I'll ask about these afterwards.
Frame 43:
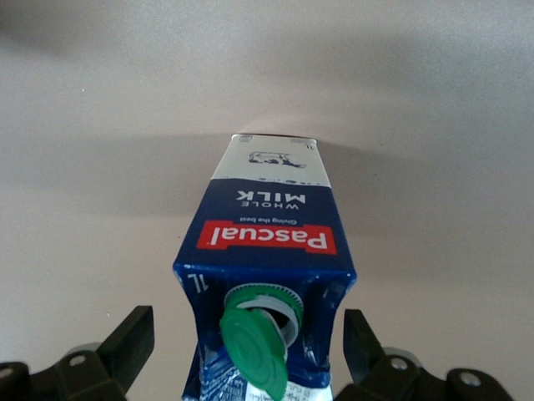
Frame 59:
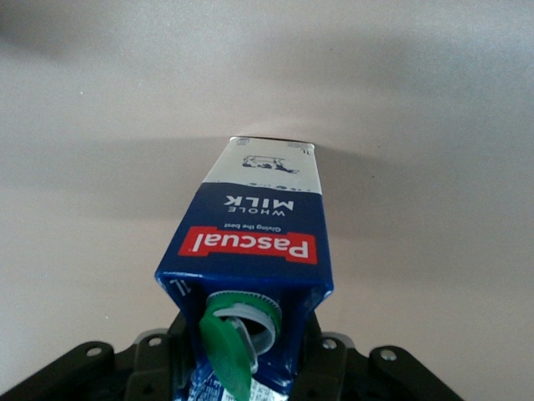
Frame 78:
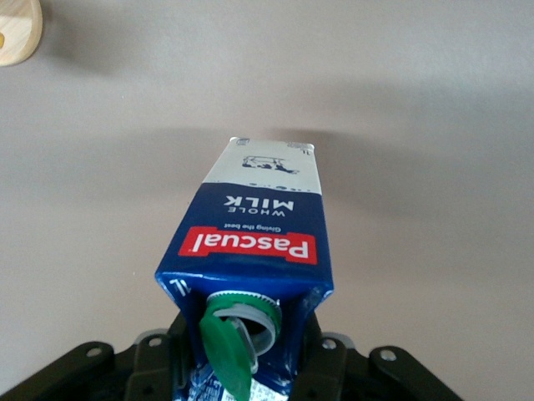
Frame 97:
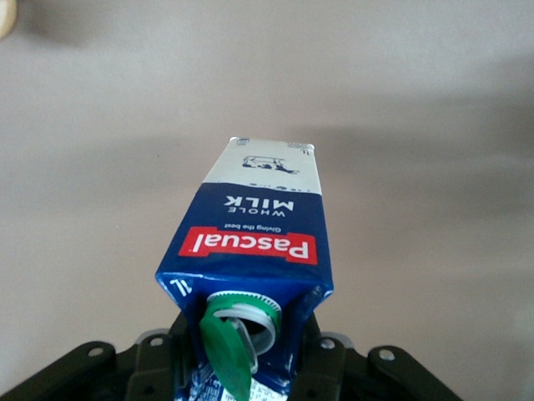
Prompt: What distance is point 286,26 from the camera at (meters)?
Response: approx. 0.471 m

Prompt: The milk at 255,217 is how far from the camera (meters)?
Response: approx. 0.150 m

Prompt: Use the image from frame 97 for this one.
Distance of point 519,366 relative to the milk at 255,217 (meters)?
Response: approx. 0.910 m

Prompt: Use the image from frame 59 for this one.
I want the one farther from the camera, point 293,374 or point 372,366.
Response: point 293,374

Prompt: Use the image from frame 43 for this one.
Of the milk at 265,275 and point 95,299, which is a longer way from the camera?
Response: point 95,299

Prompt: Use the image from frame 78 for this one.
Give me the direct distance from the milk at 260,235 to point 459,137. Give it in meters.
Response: approx. 0.391 m

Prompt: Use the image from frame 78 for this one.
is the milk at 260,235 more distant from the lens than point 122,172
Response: no

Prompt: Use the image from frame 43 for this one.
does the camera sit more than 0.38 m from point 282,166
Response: no

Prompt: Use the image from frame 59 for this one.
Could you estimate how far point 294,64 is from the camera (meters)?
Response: approx. 0.264 m

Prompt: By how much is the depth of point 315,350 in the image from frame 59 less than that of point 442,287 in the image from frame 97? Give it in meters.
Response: 0.539 m

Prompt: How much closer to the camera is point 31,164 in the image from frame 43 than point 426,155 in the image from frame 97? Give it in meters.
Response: 0.238 m

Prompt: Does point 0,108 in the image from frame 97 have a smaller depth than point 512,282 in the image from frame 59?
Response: no

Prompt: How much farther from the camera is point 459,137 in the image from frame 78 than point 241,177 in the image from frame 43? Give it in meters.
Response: 0.226 m

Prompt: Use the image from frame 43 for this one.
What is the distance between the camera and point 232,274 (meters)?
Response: approx. 0.118 m

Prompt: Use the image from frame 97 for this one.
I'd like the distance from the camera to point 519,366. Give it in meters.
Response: approx. 0.743 m

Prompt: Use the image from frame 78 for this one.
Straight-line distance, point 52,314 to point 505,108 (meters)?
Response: approx. 0.748 m

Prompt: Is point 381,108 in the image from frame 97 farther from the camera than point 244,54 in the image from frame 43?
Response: yes

